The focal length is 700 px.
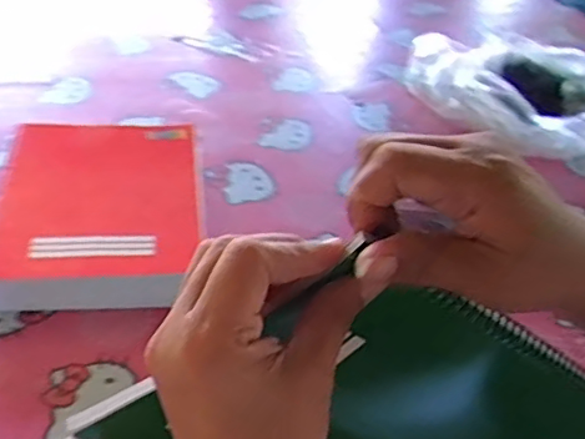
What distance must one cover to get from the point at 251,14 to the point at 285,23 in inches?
3.40

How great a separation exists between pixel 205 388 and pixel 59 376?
38.3 cm

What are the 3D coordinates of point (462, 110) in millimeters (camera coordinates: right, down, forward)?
(231, -149, 954)

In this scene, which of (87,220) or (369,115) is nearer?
(87,220)

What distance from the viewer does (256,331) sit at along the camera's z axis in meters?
0.241

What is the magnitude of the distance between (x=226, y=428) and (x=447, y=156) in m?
0.126

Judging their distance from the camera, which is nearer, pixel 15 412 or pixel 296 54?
pixel 15 412

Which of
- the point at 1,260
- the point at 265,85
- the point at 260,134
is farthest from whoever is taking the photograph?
the point at 265,85

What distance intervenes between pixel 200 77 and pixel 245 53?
0.129 meters

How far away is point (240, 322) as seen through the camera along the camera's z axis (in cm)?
23.6

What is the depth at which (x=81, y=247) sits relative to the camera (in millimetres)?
639

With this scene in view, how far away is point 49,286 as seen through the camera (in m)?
0.611

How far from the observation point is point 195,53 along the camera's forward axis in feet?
3.514

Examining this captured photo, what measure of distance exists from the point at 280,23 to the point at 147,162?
519 millimetres

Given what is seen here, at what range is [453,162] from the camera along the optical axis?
257 mm

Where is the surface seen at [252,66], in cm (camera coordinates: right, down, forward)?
(-6.0, -23.1, 105.3)

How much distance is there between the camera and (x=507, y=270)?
0.874 feet

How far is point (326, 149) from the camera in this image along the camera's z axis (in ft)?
2.917

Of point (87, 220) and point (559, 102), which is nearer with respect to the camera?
point (87, 220)

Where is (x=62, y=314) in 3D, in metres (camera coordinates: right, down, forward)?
(-0.205, 0.085, 0.621)

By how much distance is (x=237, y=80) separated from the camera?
1003 mm

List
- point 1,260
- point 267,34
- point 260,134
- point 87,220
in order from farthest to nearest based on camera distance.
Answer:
point 267,34, point 260,134, point 87,220, point 1,260

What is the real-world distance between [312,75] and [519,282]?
0.814 m
